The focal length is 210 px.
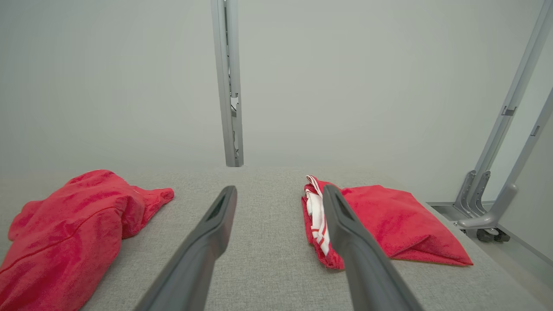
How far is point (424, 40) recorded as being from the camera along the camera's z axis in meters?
0.681

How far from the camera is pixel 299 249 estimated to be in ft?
0.889

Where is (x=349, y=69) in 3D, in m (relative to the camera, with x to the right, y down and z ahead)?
(0.244, -0.346, 0.710)

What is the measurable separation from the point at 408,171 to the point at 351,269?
97.8cm

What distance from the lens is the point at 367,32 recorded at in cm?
66.6

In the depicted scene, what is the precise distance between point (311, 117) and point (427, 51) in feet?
1.430

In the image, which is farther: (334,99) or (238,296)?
(334,99)

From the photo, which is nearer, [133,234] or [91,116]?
[133,234]

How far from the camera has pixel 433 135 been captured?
0.827 m

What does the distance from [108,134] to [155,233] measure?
669 mm

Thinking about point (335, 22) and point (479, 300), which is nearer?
point (479, 300)

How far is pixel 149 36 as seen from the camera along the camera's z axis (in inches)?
24.83

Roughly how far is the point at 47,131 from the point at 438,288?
1.144 meters

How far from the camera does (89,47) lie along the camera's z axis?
0.629 meters

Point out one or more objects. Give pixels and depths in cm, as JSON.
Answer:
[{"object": "caster", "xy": [486, 236], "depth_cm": 85.9}, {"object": "folded red garment", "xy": [380, 220], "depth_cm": 29.1}]

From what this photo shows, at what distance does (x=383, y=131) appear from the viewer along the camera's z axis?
813 millimetres

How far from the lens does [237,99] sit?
737 millimetres

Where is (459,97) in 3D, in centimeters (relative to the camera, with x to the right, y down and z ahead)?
(67.4, -27.7, 76.4)
